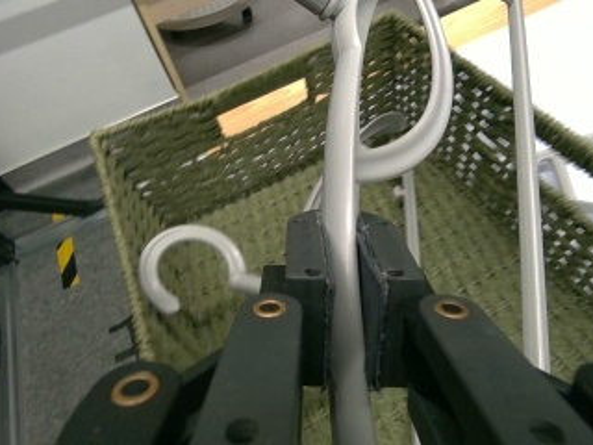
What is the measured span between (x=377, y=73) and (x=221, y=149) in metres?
0.15

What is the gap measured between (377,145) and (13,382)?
1052 millimetres

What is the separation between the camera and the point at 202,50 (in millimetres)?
1704

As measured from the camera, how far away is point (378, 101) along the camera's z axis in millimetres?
378

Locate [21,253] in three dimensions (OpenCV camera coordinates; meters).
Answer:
(-0.825, 0.092, 1.199)

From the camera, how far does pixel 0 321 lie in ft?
3.48

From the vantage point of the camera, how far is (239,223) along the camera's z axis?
36.2 centimetres

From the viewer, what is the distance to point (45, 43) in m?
1.12

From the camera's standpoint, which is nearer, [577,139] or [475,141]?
[577,139]

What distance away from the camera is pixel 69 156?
1360mm

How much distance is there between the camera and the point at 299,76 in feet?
1.06

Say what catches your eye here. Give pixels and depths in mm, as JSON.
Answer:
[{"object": "basket", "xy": [182, 158], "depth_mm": 331}]

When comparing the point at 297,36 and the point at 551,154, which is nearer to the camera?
the point at 551,154

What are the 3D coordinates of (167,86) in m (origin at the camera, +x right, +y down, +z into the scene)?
(-0.447, -0.472, 1.391)

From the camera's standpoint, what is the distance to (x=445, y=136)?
33.6 cm

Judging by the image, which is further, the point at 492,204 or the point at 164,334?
the point at 492,204

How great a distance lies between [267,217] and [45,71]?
115.7cm

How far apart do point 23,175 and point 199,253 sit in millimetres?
1286
